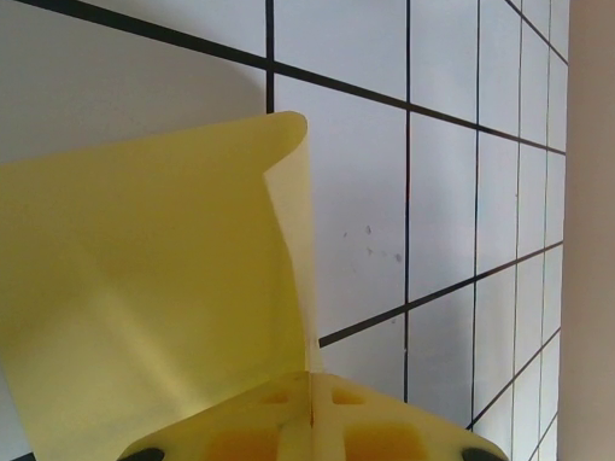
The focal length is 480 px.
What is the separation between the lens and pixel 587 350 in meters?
0.599

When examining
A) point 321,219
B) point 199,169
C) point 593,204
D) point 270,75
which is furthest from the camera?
point 593,204

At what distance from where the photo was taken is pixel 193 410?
135 millimetres

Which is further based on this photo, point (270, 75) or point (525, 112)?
point (525, 112)

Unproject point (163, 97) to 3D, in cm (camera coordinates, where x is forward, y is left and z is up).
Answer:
(12.5, 3.8, 3.5)

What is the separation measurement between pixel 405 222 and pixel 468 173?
0.091 meters

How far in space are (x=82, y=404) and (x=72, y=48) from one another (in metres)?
0.082

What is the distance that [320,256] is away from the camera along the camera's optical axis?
7.18 inches

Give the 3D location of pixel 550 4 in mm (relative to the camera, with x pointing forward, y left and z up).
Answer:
(460, -236, 220)

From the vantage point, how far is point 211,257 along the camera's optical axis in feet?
0.453

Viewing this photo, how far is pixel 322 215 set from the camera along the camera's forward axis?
0.600 ft

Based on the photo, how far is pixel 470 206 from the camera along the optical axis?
30.8cm

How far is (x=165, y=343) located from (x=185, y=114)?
63mm

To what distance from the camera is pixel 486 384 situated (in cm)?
35.0

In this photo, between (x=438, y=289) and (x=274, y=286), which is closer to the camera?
(x=274, y=286)

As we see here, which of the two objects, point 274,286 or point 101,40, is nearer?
point 101,40

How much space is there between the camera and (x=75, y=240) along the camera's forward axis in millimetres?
108

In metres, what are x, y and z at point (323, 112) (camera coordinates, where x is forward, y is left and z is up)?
(0.181, -0.006, 0.045)

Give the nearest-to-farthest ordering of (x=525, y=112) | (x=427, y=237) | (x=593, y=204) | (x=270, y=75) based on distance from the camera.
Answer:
(x=270, y=75) < (x=427, y=237) < (x=525, y=112) < (x=593, y=204)

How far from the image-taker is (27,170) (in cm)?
9.9

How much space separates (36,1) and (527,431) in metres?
0.504

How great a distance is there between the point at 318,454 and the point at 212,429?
0.017 metres

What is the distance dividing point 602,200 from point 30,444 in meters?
0.637
